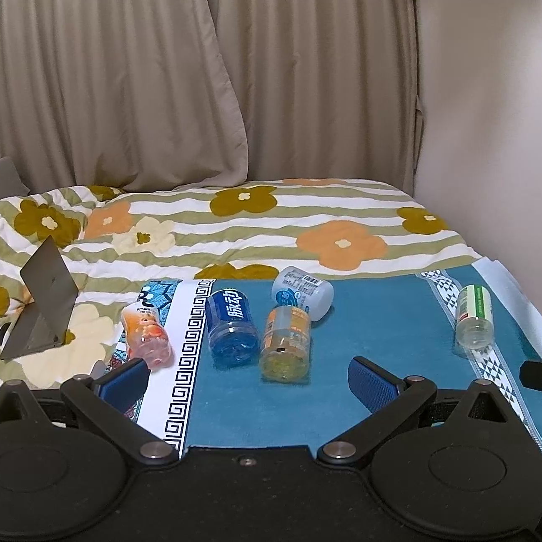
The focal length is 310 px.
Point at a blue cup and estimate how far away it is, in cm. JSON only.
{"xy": [232, 327], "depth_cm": 36.6}
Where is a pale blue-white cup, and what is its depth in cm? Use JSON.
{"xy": [302, 292], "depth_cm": 42.1}
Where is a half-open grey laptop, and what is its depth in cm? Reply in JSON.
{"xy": [42, 300], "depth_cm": 61.8}
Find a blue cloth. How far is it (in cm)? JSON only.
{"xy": [380, 334], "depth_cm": 41.7}
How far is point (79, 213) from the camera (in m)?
1.232
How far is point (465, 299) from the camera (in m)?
0.385
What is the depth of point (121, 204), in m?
1.242
